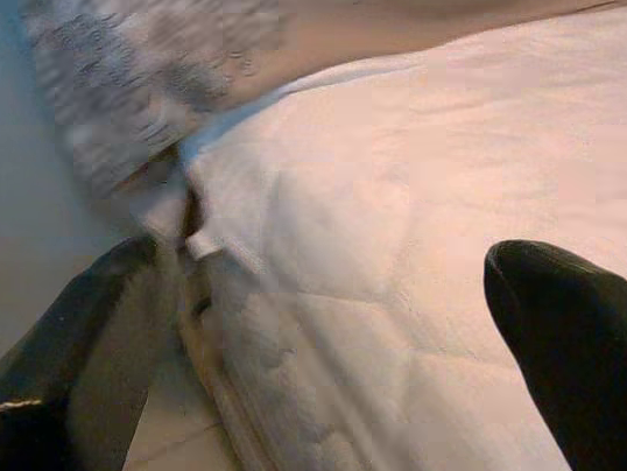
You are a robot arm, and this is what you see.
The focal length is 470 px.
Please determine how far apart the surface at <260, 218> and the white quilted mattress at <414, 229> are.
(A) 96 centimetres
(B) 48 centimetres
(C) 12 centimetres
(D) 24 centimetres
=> (C)
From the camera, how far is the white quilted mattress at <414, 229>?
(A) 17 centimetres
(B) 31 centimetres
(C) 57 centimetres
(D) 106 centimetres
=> (B)
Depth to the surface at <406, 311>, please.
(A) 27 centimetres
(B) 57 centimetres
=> (A)
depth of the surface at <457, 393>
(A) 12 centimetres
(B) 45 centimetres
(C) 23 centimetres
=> (C)
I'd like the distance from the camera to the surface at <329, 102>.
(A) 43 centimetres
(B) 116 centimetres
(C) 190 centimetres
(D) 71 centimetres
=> (A)
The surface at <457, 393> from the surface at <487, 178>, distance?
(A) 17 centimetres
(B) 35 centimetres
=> (A)
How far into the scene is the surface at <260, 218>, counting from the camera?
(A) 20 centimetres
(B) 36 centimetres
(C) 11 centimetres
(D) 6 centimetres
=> (B)
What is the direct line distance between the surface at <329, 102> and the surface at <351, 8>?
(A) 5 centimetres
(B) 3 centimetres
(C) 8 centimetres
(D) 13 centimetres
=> (D)
